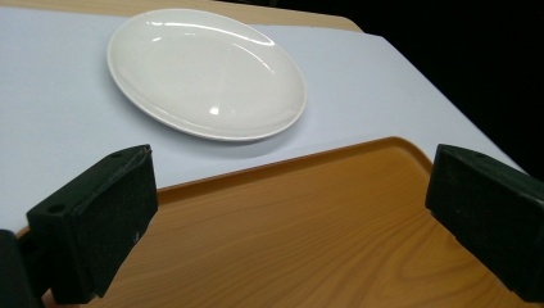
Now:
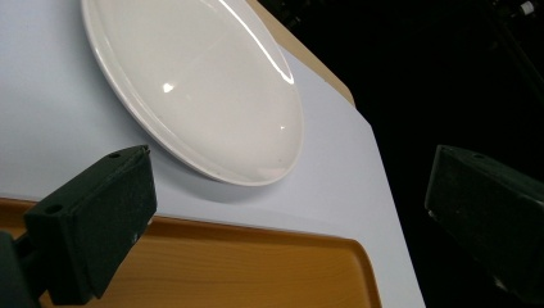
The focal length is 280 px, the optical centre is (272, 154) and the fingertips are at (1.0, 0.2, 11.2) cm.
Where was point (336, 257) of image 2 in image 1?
[381, 155]
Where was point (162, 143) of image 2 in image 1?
[195, 133]
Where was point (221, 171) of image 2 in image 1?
[248, 133]
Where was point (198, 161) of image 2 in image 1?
[227, 134]
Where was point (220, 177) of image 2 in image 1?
[248, 138]
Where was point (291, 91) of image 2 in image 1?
[277, 51]
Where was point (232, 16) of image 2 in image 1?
[206, 29]
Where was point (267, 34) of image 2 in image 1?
[237, 23]
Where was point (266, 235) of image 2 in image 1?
[303, 161]
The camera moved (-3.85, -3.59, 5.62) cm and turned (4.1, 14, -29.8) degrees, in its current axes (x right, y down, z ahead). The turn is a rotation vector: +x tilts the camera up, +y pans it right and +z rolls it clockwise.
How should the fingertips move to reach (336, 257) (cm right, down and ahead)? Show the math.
Same point in image 1: (381, 155)
Lens distortion: small
With the camera's turn undone = (381, 155) rotated by (-4.1, -14, 29.8) degrees = (292, 208)
Disparity in y = 208 - 257 = -49 px
Pixels from centre = 208 - 154 = 54 px
Depth = (focal length · move down - pixels from centre · move ahead) / disparity = (280 · (-3.59) - 54 · 5.62) / (-49) = (-1005.2 - 303.48) / (-49) = -1308.68 / (-49) = 26.7 cm
Right of the camera = (x - centre x) · depth / focal length = (336 - 272) · 26.7 / 280 = 6.1 cm
Down from the camera = (y - centre y) · depth / focal length = (257 - 154) · 26.7 / 280 = 9.8 cm
Offset = (right, down, depth) - fingertips = (6.1, 9.8, 26.7) - (1.0, 0.2, 11.2) = (5.1, 9.6, 15.5) cm
Between the fingers? no
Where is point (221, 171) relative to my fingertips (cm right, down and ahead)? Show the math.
Same point in image 1: (248, 133)
Lens distortion: small
With the camera's turn undone = (248, 133) rotated by (-4.1, -14, 29.8) degrees = (189, 124)
Disparity in y = 124 - 171 = -47 px
Pixels from centre = 124 - 154 = -30 px
Depth = (focal length · move down - pixels from centre · move ahead) / disparity = (280 · (-3.59) - (-30) · 5.62) / (-47) = (-1005.2 - (-168.6)) / (-47) = -836.6 / (-47) = 17.8 cm
Right of the camera = (x - centre x) · depth / focal length = (221 - 272) · 17.8 / 280 = -3.2 cm
Down from the camera = (y - centre y) · depth / focal length = (171 - 154) · 17.8 / 280 = 1.1 cm
Offset = (right, down, depth) - fingertips = (-3.2, 1.1, 17.8) - (1.0, 0.2, 11.2) = (-4.2, 0.9, 6.6) cm
Between the fingers? no
